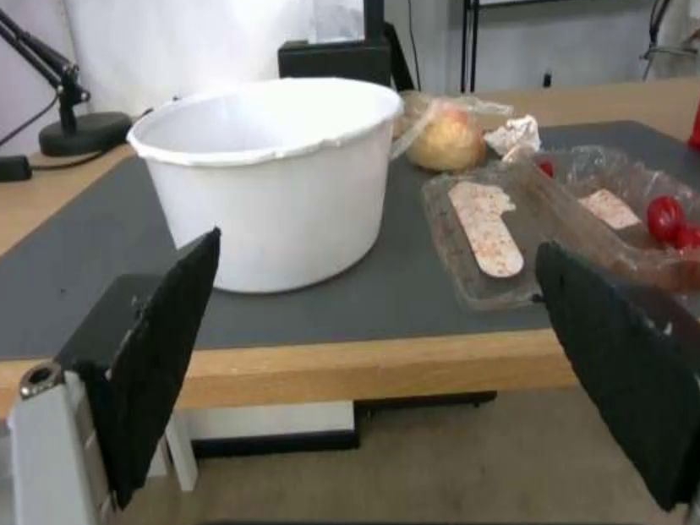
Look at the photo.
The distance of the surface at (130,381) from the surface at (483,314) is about 10.1 inches.
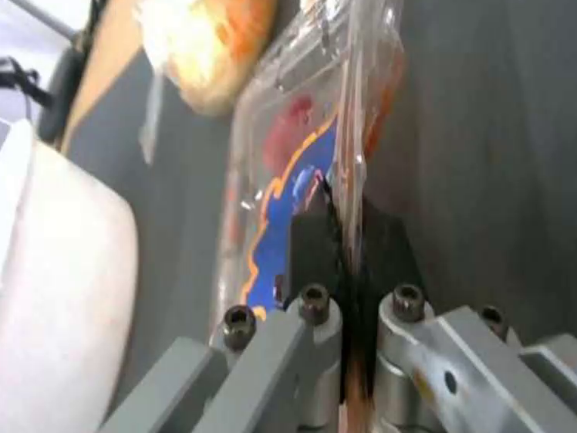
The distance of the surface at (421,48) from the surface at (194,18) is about 5.1 inches.
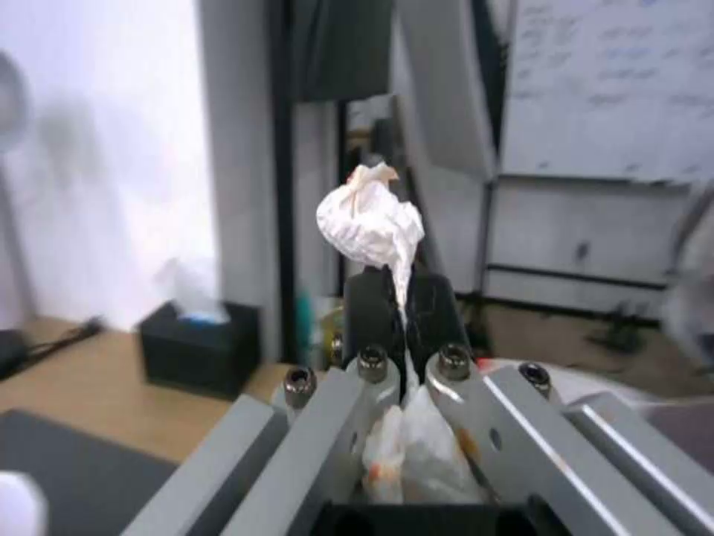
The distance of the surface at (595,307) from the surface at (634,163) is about 35.2 inches.
